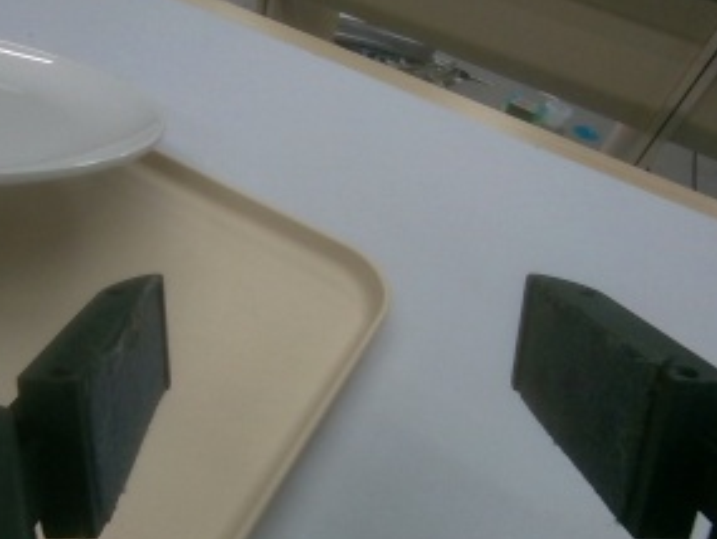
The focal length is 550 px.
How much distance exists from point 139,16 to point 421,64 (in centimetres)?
196.3

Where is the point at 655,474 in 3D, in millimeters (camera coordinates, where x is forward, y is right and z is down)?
(75, 38, 26)

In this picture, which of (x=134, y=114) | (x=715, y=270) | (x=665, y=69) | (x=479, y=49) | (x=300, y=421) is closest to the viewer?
(x=300, y=421)

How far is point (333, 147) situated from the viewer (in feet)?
1.172

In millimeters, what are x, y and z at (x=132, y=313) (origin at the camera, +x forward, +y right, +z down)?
(80, -35, 7)

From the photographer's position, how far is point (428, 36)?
1571 mm

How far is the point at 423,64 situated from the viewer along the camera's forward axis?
2.245 metres

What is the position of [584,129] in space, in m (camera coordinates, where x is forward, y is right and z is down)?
(2.214, 0.858, -0.536)

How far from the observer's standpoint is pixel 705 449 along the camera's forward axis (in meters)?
0.074

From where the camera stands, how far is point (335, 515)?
7.19 inches

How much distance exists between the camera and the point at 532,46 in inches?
58.68

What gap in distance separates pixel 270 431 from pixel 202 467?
0.091 ft

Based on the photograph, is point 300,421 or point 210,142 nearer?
point 300,421

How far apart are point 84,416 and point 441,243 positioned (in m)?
0.264

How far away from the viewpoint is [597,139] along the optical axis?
2.158 metres

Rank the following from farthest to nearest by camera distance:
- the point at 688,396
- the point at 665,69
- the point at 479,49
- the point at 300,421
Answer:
1. the point at 479,49
2. the point at 665,69
3. the point at 300,421
4. the point at 688,396

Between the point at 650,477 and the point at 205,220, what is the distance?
9.03 inches

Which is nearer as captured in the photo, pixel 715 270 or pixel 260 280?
pixel 260 280

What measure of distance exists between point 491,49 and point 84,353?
1629 millimetres

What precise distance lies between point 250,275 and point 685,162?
6.378 ft

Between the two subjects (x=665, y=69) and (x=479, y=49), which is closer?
(x=665, y=69)

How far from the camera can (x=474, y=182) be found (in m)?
0.372

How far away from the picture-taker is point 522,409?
241 millimetres
